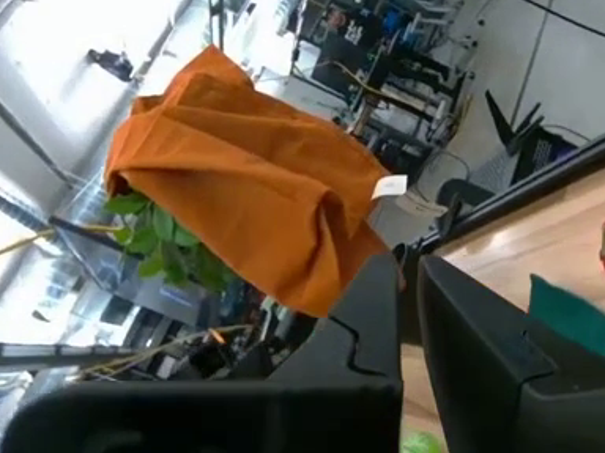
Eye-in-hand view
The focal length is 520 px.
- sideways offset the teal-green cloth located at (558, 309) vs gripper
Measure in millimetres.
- 158 mm right
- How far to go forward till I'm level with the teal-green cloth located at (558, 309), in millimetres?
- 257 mm
